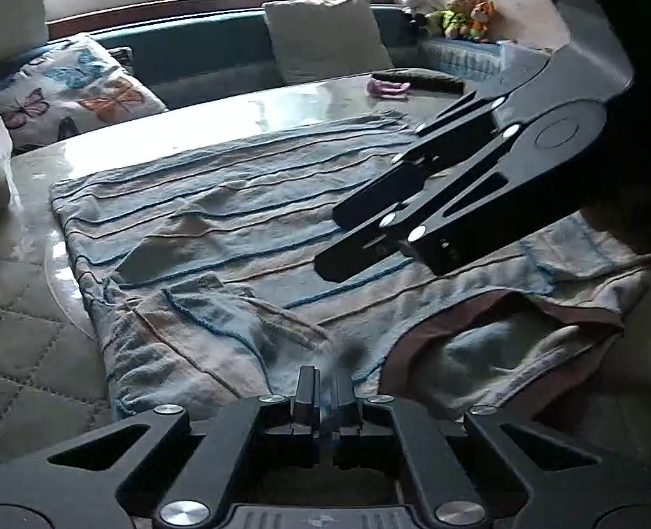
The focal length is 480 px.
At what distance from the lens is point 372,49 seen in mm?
2170

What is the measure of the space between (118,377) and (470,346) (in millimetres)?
179

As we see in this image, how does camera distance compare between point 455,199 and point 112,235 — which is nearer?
point 455,199

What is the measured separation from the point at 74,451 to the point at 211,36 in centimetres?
211.3

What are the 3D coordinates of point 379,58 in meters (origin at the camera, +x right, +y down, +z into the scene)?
(0.266, -1.019, 2.192)

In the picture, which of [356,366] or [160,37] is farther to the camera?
[160,37]

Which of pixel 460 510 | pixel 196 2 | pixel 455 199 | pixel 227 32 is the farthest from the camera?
pixel 196 2

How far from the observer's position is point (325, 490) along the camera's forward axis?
182 millimetres

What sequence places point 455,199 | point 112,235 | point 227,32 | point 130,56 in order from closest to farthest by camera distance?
point 455,199 → point 112,235 → point 130,56 → point 227,32

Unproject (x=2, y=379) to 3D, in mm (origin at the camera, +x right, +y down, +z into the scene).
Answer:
(-185, 66, 222)

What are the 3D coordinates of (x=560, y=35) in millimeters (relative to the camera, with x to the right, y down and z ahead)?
(1135, -1108, 1901)

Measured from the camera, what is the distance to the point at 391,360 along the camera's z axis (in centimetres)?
23.1

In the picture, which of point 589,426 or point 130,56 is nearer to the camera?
point 589,426

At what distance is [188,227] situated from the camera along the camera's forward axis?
34.9 cm

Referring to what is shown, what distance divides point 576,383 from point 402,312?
0.11m

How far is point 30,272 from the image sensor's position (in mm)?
310

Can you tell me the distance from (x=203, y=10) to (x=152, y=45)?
2.021 ft

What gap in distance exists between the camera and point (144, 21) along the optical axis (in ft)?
6.51

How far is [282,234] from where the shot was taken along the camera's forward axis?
35.4 cm

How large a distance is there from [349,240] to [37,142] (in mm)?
1427

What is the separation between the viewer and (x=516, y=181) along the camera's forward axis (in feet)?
0.49

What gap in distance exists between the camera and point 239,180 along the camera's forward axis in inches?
17.22

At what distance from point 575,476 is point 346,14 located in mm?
2360
